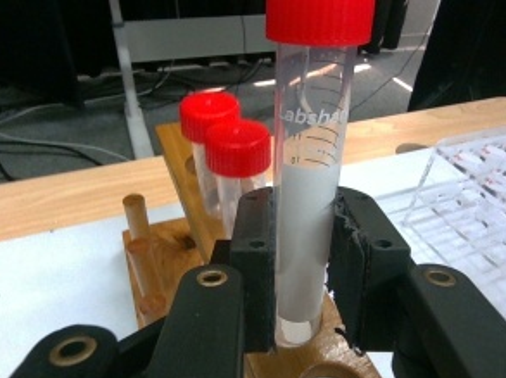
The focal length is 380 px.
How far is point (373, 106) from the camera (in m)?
1.85
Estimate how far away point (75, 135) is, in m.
1.50
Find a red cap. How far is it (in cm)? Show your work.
Position in the image: (304, 21)
Endpoints: (266, 23), (372, 23)
Size in pixels = 372 - 266 = 106 px
Actual size ≈ 1.9 cm
Depth = focal length · actual size / size in pixels = 380 · 1.9 / 106 = 6.8 cm
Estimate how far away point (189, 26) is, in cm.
146.0
